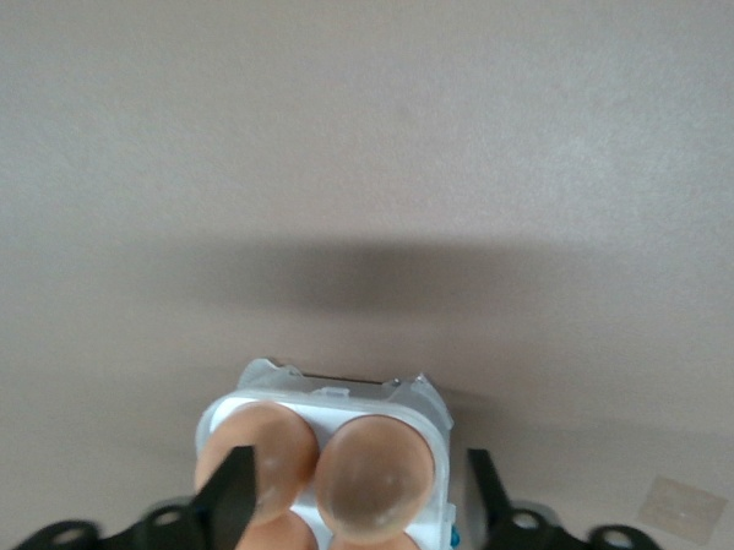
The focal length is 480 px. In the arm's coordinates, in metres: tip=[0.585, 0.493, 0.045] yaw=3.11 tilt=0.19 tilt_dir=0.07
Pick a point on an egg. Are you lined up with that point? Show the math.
Egg: at (278, 434)
Where the gripper would land: (363, 468)
Gap right in the image ≈ -0.029 m
Gap up in the image ≈ 0.012 m
Image right, in the arm's axes = (cos(yaw), sin(yaw)) = (cos(3.11), sin(3.11)) = (-1.000, 0.032)
Image up, in the arm's axes = (-sin(yaw), cos(yaw)) = (-0.032, -1.000)
Move = gap right × image right + gap up × image up = -0.029 × (-1.000, 0.032) + 0.012 × (-0.032, -1.000) = (0.029, -0.013) m
New position = tip + move = (0.585, 0.493) + (0.029, -0.013) = (0.614, 0.480) m
Distance to move = √(0.029² + (-0.013)²) = 0.032 m
Lined up (within 0.02 m)? 0.032 ≥ 0.02, so no
